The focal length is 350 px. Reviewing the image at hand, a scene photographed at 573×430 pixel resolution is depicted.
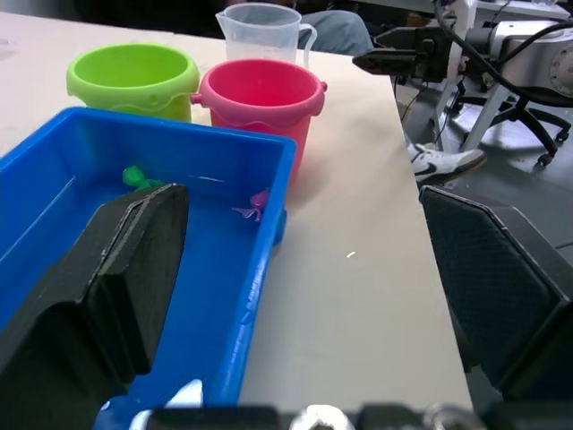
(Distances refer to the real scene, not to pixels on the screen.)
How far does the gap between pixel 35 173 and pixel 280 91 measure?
0.23m

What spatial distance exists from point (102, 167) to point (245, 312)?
0.765ft

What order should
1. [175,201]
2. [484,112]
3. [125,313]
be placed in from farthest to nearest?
[484,112] > [175,201] > [125,313]

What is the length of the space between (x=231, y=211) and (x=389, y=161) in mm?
193

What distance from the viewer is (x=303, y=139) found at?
0.33 m

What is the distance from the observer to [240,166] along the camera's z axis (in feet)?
0.94

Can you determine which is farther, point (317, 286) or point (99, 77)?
point (99, 77)

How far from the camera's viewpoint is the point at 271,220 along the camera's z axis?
20.3 cm

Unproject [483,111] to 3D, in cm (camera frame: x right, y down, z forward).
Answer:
(67.6, -36.1, 119.3)

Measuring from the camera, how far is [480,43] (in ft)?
1.11

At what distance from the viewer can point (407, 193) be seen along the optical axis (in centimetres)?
36.1

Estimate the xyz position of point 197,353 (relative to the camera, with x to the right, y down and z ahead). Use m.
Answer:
(-0.046, 0.072, 0.184)

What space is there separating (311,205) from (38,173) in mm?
219

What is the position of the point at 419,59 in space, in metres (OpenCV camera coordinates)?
(0.142, -0.167, 0.371)

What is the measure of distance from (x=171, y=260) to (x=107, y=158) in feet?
0.86

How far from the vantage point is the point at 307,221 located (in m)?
0.32

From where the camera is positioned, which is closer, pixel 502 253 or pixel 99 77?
pixel 502 253

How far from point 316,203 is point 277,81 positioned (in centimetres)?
13.3

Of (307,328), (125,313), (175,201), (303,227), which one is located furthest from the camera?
(303,227)

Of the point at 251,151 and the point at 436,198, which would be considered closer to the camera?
the point at 436,198

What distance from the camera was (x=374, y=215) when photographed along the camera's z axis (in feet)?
1.09

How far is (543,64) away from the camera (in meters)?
0.31

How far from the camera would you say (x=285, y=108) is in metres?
0.28
